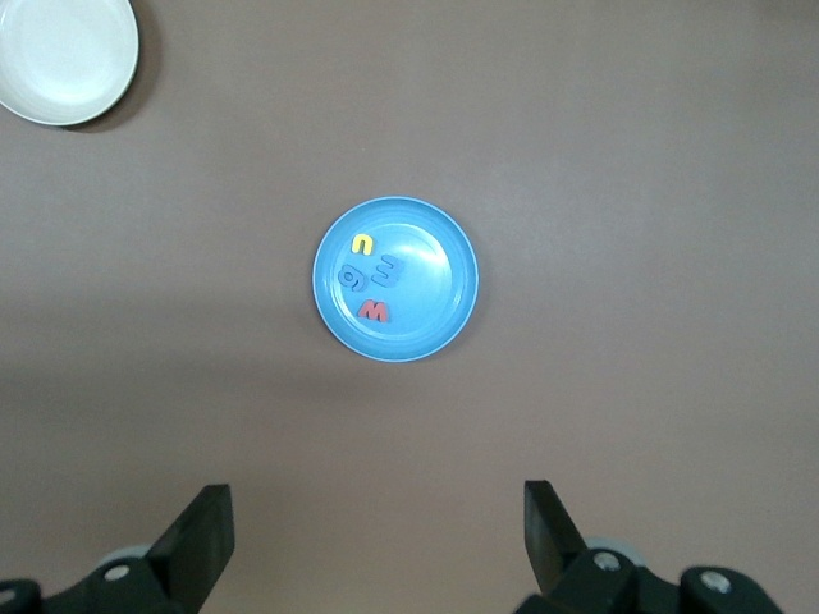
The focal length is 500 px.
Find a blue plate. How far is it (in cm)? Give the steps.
Pixel: (440, 306)
Edges: (312, 280), (479, 280)
Size in pixels = 479 − 312 = 167 px
Actual size ≈ 19.9 cm
Distance from the camera = focal length × actual size ÷ size in pixels = 500 × 19.9 ÷ 167 = 59.6 cm
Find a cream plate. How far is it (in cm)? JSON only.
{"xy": [64, 58], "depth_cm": 59.0}
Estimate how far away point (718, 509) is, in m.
0.634
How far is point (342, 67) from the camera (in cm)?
59.1
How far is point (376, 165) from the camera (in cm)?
60.1
